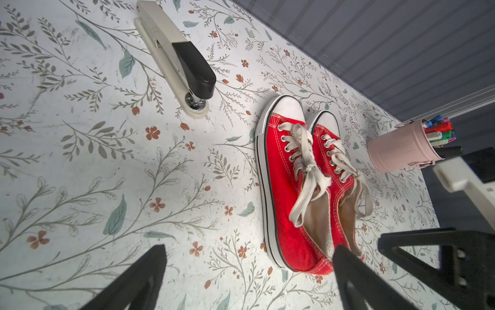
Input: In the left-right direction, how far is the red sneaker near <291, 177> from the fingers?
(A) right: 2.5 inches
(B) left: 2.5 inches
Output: (A) right: 2.5 inches
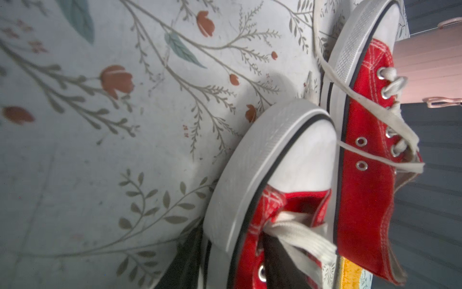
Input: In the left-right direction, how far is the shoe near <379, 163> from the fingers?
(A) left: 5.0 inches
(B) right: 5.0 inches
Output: (B) right: 5.0 inches
